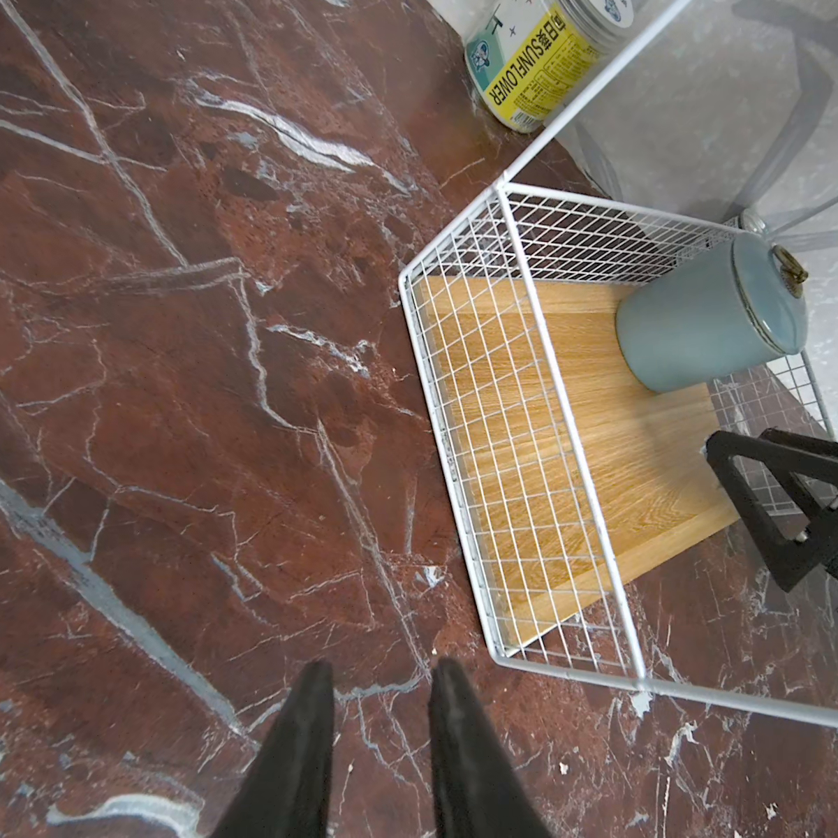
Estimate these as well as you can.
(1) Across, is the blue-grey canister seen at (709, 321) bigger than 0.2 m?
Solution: No.
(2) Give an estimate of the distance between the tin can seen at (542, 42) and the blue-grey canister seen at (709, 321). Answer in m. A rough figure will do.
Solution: 0.20
